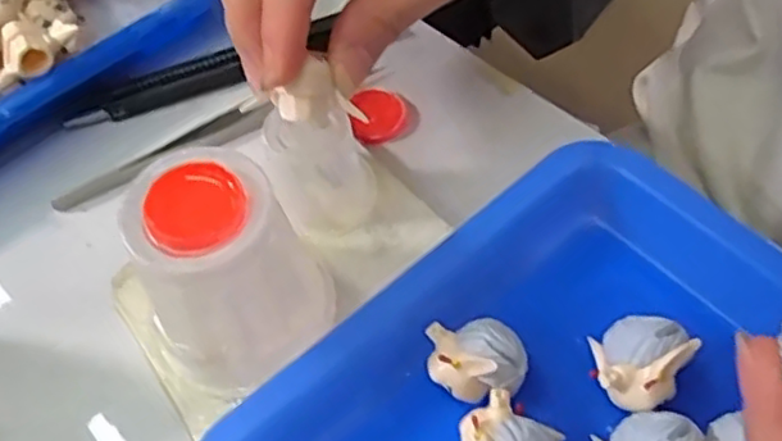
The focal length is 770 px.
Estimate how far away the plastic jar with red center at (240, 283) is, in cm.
22.2
